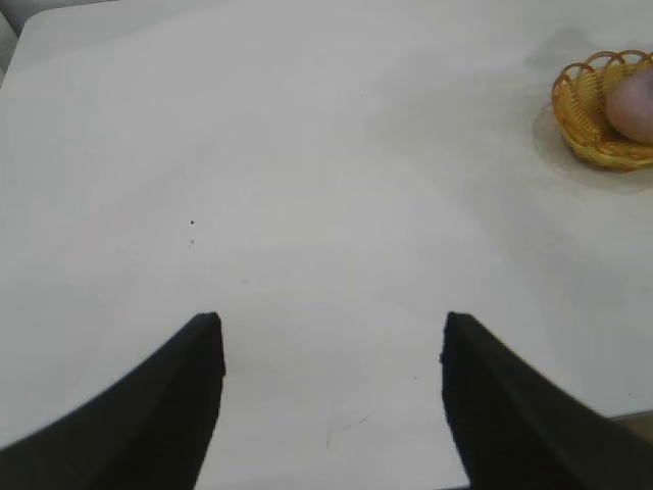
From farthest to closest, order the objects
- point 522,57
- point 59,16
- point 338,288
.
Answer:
point 59,16
point 522,57
point 338,288

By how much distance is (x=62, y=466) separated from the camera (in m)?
0.065

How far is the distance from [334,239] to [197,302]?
11.5 centimetres

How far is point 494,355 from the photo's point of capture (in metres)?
0.098

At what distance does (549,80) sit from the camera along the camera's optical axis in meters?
0.520

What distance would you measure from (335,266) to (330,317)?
4.3cm

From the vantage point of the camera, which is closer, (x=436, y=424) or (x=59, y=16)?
(x=436, y=424)

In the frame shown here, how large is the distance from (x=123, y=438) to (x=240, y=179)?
1.307 feet

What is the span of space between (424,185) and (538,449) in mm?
385

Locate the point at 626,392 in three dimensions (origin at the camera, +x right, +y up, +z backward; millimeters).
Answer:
(189, -103, -341)

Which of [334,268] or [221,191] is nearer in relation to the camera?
[334,268]

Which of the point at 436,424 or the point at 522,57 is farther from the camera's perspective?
the point at 522,57

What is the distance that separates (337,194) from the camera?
1.464 ft

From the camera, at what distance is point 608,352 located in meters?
0.357

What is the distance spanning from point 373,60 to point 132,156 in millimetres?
259

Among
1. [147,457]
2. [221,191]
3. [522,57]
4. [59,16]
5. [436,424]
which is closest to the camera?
[147,457]

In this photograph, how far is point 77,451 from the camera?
6.9 centimetres

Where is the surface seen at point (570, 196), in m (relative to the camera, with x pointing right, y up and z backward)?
(0.195, 0.029, -0.435)

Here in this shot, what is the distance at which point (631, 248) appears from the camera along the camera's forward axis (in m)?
0.403

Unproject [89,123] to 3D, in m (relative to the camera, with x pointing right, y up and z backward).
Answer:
(-0.234, 0.104, -0.509)

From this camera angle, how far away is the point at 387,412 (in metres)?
0.340

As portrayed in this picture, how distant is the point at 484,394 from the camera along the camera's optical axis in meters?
0.096

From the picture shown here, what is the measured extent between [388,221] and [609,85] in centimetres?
22.9
